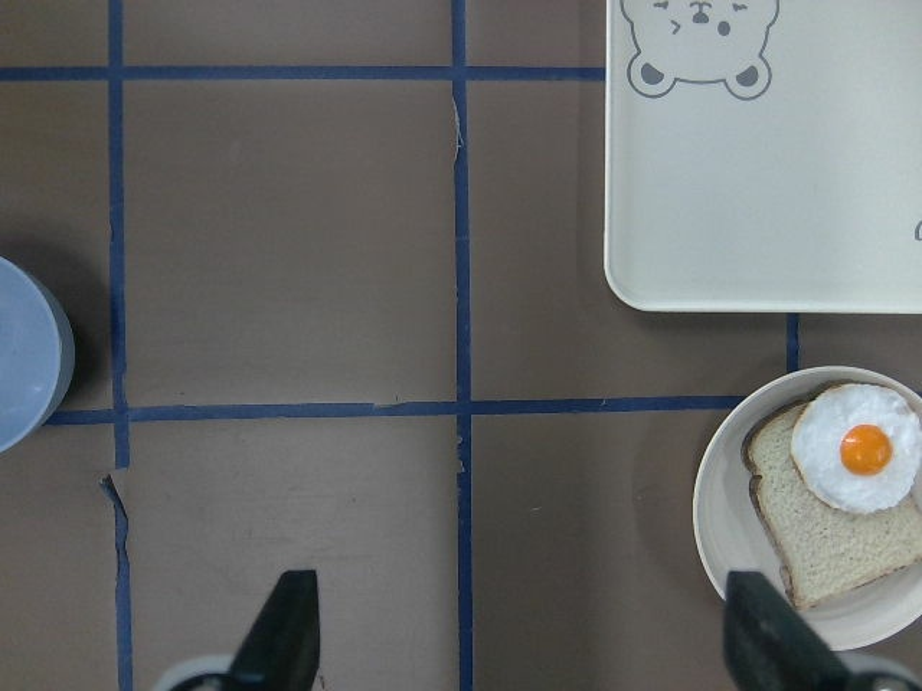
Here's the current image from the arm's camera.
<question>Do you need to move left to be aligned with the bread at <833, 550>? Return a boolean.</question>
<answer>False</answer>
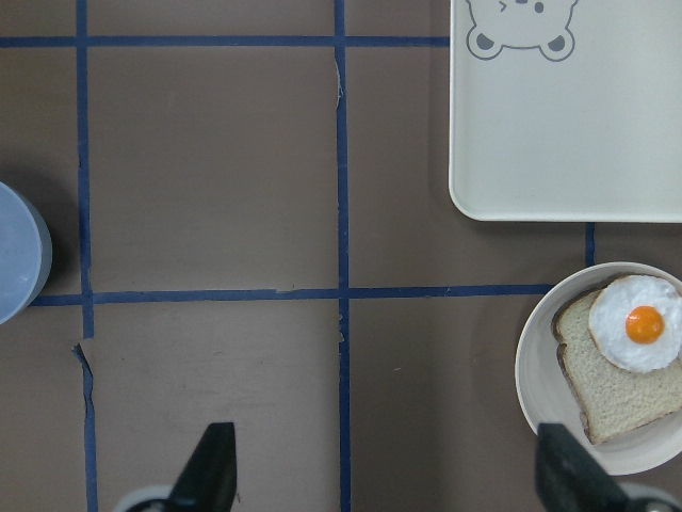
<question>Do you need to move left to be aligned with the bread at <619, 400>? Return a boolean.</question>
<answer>False</answer>
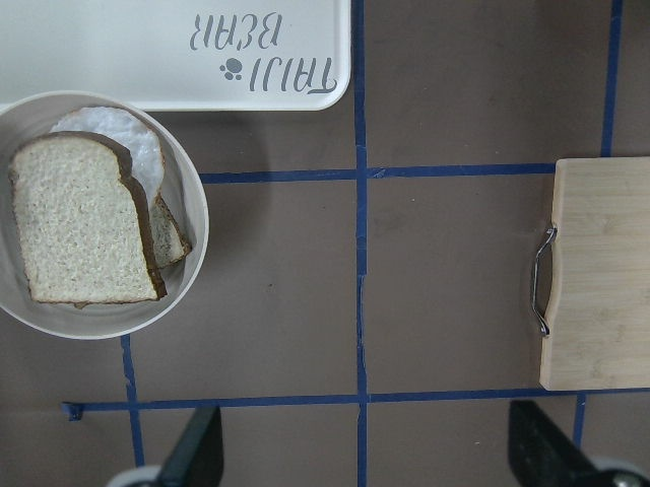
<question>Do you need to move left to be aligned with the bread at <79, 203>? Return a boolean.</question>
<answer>True</answer>
